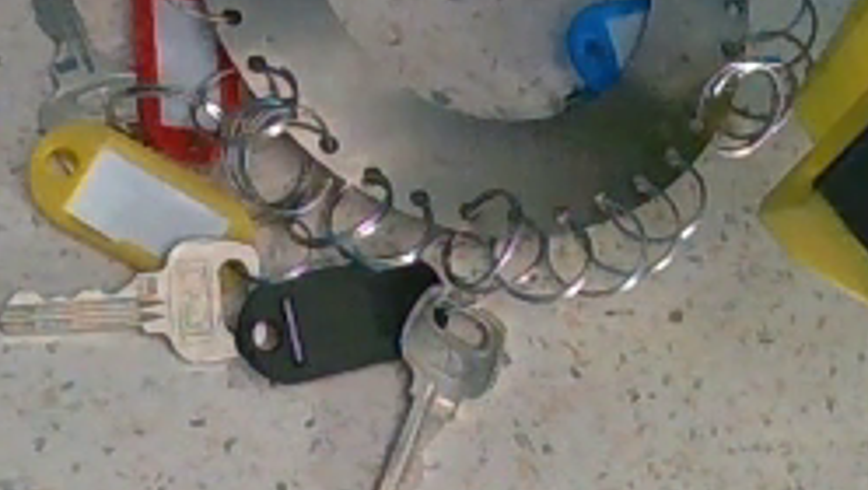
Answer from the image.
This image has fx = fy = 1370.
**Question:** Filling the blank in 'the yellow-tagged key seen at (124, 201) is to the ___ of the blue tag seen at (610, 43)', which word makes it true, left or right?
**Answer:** left

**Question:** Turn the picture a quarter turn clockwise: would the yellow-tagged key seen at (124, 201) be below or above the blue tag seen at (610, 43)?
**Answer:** above

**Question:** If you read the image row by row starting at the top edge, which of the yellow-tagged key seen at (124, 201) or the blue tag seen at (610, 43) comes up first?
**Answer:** the blue tag

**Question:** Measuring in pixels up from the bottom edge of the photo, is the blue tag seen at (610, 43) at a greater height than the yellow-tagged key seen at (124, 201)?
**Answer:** yes

